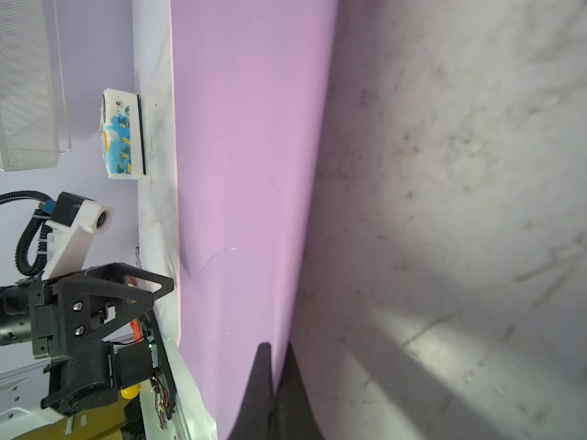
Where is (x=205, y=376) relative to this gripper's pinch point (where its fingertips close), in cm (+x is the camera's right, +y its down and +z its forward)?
(-8.0, 9.9, 15.0)

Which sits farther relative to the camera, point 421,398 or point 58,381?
point 58,381

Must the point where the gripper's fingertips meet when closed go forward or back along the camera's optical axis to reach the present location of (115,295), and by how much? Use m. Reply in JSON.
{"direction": "forward", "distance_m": 0.132}

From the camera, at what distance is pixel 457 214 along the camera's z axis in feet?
0.22

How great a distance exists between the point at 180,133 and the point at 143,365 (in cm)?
36.9

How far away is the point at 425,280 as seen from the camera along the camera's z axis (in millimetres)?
76

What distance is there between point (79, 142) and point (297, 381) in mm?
645

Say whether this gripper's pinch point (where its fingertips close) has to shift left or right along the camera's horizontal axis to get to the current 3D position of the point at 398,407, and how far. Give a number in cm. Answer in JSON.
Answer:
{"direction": "right", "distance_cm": 4.4}

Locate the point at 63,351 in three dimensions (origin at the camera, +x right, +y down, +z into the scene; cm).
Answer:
(-20.3, 10.9, 20.3)

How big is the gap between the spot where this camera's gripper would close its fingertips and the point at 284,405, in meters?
0.03

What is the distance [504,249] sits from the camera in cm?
6.2

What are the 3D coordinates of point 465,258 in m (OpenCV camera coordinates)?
(0.043, 0.009, 0.068)

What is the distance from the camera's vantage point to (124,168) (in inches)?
16.33

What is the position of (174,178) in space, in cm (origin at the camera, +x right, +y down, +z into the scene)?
(-14.6, -4.8, 28.9)

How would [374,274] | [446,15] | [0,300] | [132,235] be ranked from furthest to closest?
[132,235]
[0,300]
[374,274]
[446,15]

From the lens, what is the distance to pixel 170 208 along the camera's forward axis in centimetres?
31.5

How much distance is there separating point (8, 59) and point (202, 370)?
46.6 cm

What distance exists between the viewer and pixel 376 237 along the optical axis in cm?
8.6

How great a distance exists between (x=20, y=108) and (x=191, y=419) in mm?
478

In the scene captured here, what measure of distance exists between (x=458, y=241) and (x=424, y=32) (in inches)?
2.06

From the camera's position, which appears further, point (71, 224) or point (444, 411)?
point (71, 224)

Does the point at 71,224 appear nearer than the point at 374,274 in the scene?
No

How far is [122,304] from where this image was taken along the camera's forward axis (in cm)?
24.0

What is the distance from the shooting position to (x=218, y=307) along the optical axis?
7.71 inches

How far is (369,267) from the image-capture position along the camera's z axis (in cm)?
9.0

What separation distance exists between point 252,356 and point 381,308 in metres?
0.10

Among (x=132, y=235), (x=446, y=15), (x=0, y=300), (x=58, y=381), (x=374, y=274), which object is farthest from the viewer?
(x=132, y=235)
